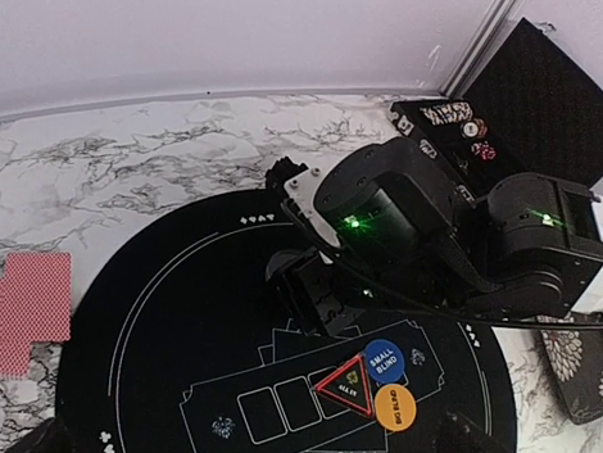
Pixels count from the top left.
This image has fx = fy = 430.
<question>Suppose the picture is rotated 360 degrees. Which side of the gripper would the red-edged black triangle then be on, left or right?</question>
<answer>right</answer>
<question>If the gripper closed right now aiming at the blue button at (382, 362), on which side of the gripper, from the camera's view, would the blue button at (382, 362) be left behind, left or right?</question>
<answer>right</answer>
